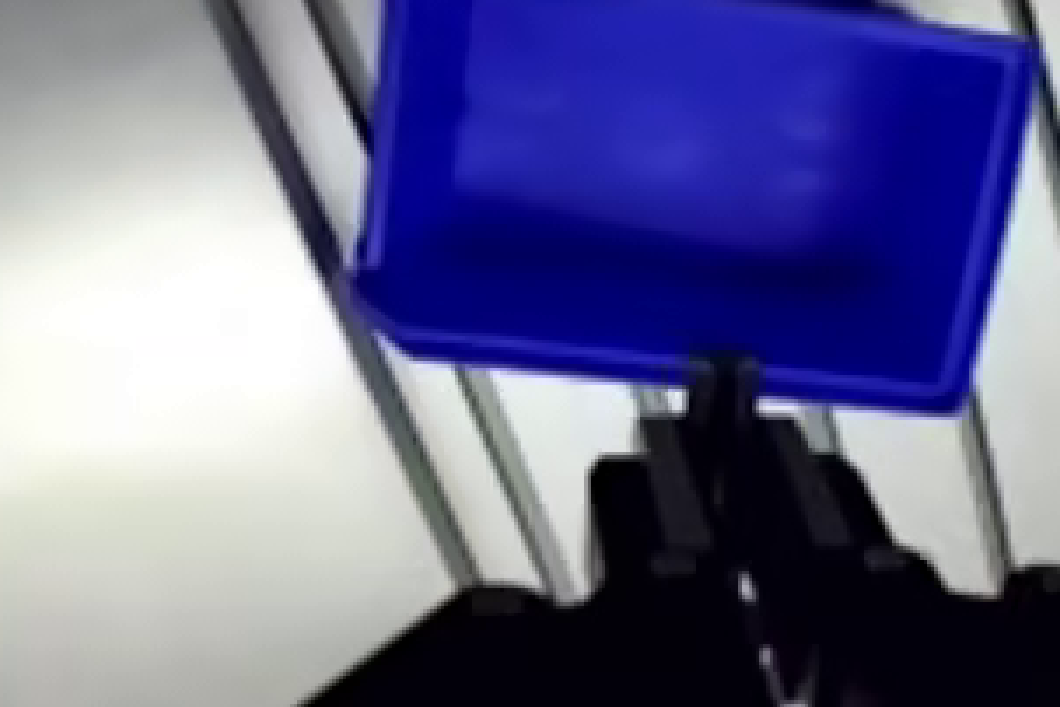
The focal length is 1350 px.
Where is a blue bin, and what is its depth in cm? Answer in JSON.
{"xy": [694, 169], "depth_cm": 40.0}
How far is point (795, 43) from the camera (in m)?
0.39
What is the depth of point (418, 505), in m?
0.43
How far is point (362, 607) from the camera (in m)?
0.44
